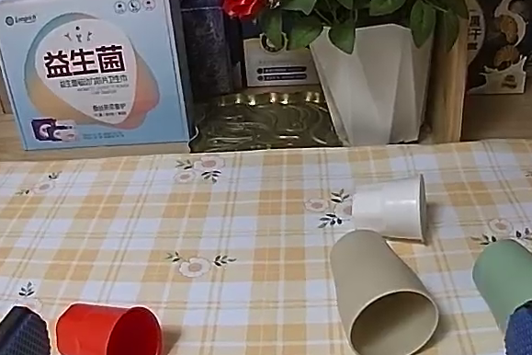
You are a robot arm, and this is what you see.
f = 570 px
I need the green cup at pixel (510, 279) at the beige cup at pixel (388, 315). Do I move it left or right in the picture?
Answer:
left
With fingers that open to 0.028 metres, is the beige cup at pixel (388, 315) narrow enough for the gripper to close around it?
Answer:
no
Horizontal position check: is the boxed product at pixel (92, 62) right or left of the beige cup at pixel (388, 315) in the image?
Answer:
left
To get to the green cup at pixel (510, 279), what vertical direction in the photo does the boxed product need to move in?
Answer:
down
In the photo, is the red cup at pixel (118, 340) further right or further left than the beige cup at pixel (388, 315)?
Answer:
left
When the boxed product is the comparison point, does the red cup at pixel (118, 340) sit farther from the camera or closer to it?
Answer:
closer
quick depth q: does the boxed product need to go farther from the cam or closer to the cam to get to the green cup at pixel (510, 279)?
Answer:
closer
